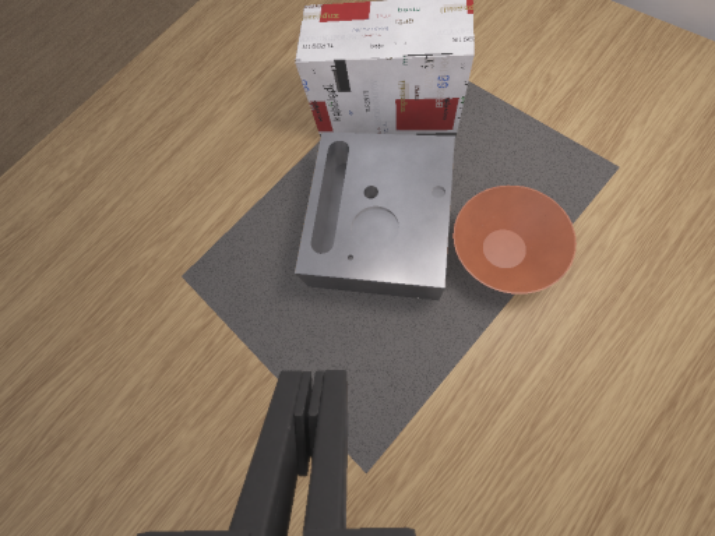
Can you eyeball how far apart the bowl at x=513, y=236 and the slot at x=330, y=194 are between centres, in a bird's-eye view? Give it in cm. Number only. 21.3
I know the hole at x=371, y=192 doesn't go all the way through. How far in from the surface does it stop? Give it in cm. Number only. 2.5
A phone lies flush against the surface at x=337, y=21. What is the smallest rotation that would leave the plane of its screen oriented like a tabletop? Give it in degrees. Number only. 0
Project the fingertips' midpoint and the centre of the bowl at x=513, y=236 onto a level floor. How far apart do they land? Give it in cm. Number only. 22.1
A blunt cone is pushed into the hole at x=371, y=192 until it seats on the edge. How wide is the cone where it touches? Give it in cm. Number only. 1.7
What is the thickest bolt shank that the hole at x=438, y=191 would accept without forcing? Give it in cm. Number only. 1.6
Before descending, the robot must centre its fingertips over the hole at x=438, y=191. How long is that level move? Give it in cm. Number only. 22.1
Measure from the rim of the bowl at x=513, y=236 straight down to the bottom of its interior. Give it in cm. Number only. 3.7
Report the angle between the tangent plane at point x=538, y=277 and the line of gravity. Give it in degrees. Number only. 46
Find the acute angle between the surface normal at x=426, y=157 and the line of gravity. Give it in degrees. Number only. 0
